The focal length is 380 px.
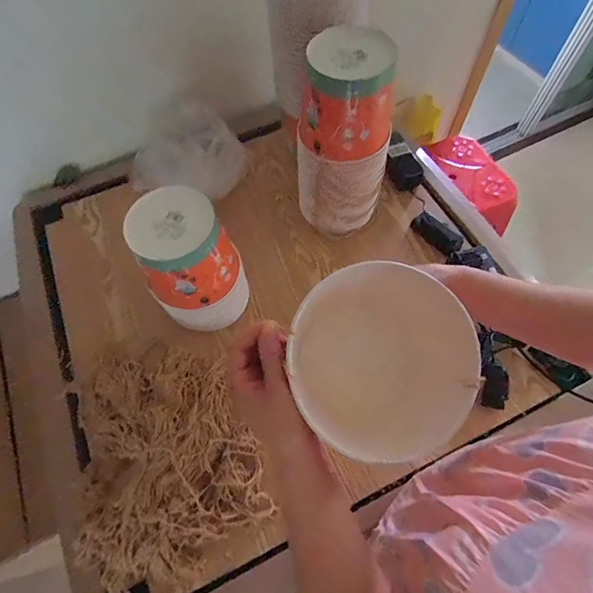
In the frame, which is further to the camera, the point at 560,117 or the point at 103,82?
the point at 560,117

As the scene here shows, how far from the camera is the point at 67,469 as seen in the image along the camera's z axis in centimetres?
60.6

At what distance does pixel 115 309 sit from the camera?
721mm

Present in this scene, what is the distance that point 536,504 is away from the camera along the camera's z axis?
281 mm

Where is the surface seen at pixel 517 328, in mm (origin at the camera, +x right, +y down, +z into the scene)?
(252, 37, 434)

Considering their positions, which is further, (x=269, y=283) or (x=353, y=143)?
(x=269, y=283)

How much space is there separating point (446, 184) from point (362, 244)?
0.845ft

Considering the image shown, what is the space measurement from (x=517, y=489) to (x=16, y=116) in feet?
3.660

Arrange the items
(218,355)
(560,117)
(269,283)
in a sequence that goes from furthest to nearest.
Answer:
(560,117)
(269,283)
(218,355)

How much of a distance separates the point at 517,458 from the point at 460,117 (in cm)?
223.5

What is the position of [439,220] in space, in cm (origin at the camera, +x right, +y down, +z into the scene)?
(29.6, -15.6, 78.7)

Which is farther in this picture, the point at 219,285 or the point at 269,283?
the point at 269,283

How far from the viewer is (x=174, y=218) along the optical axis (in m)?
0.556

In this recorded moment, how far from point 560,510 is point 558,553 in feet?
0.113

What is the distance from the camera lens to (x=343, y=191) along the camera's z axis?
0.683 m

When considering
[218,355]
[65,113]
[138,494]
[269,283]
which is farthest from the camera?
[65,113]

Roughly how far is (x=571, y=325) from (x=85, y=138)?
1.002 m

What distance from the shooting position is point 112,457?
58.2 cm

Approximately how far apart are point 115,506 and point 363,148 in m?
0.656

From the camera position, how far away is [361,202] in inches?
28.68

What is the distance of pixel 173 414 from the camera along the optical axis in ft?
1.940

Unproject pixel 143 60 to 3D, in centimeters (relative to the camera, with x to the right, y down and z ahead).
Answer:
(-31.2, -48.2, 77.8)

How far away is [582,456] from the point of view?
0.289 metres
